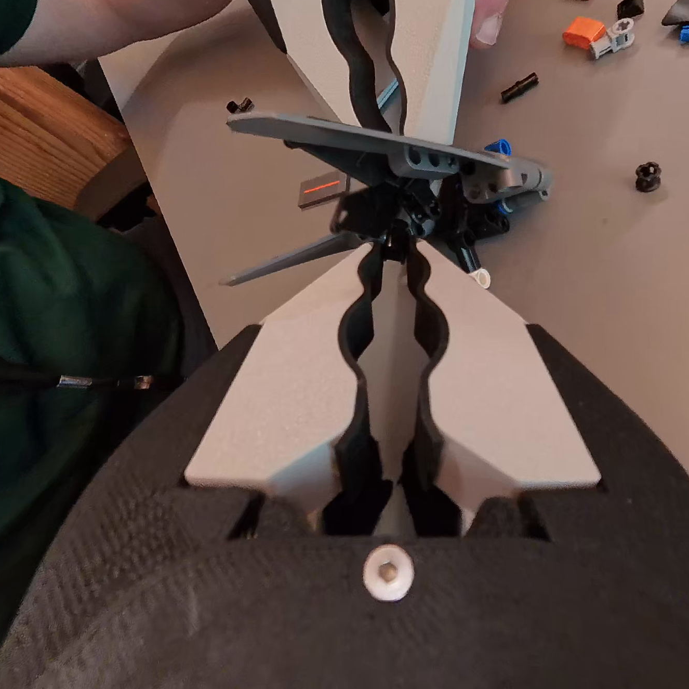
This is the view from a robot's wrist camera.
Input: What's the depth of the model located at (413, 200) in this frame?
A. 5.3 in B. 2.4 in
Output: A.
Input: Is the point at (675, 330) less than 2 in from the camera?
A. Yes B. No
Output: B.
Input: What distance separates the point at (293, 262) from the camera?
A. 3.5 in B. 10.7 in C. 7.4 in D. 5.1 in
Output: D.
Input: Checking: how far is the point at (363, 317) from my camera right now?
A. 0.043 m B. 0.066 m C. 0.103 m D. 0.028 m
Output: C.
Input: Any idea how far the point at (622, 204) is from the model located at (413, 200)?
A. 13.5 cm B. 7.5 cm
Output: B.
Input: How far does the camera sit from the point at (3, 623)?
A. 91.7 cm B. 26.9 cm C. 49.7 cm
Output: B.
